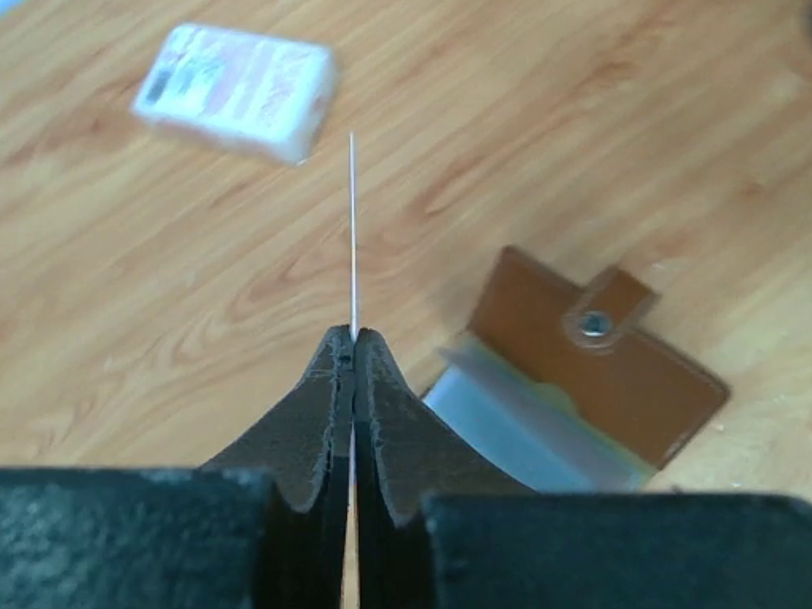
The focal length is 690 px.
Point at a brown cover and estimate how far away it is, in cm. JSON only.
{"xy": [643, 392], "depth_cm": 28.6}
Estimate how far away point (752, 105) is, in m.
0.363
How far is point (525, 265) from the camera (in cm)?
31.2
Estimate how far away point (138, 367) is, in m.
0.380
